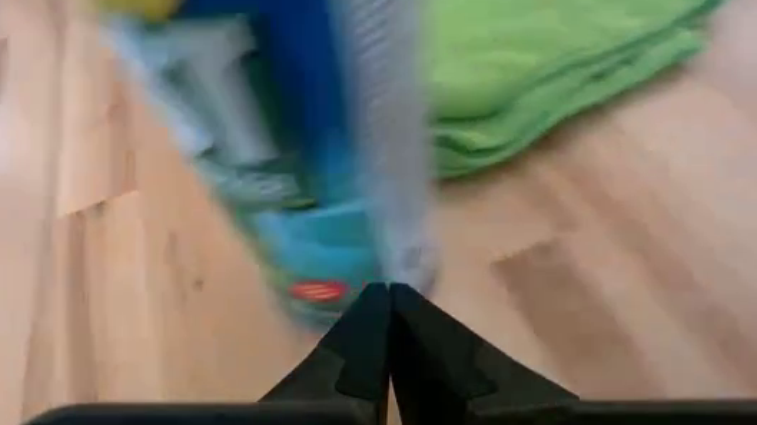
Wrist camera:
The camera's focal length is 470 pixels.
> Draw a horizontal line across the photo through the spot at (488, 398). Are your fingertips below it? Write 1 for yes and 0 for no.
0.
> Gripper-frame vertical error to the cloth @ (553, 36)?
The gripper should go 6.3cm up.
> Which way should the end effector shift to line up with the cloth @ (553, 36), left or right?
I'd say right.
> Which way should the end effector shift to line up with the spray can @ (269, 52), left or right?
I'd say left.
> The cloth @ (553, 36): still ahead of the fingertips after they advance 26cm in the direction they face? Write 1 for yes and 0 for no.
0
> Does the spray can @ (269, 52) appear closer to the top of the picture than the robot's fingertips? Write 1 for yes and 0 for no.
1.
